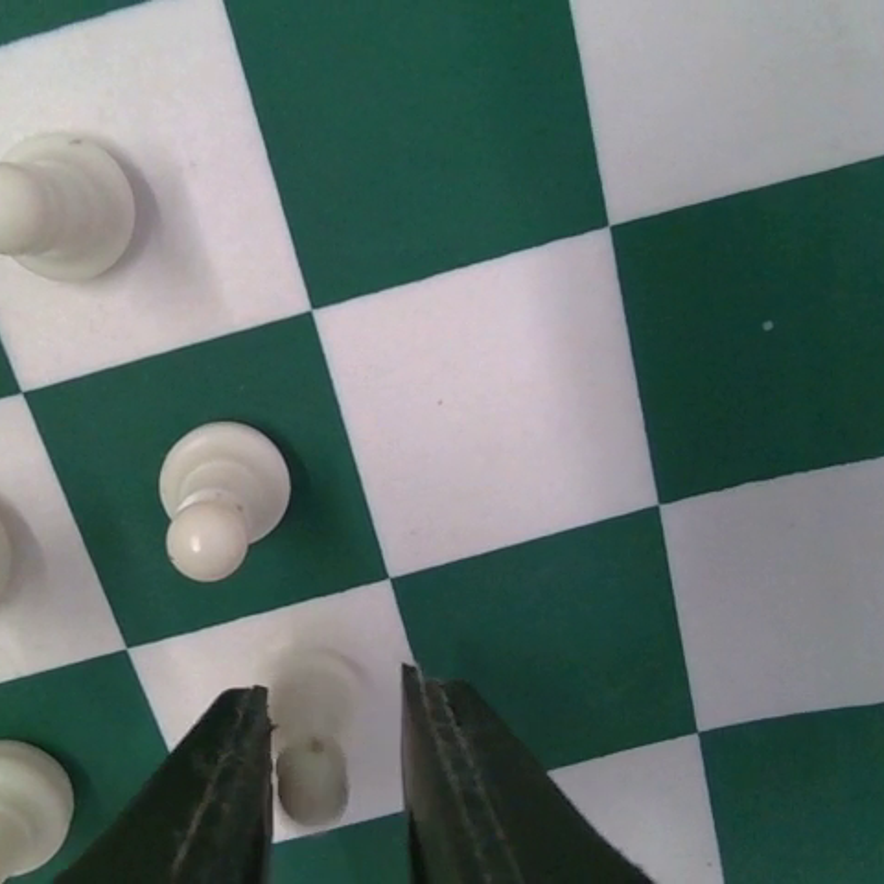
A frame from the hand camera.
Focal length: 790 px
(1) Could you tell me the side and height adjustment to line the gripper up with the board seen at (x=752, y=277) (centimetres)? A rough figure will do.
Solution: 5 to the right / 5 up
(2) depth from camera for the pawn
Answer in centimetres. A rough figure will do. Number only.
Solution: 10
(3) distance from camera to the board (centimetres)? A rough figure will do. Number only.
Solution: 10
